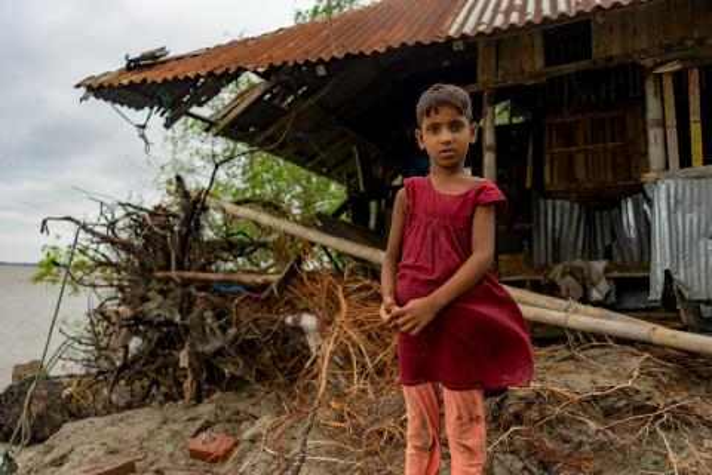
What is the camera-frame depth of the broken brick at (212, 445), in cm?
423.8
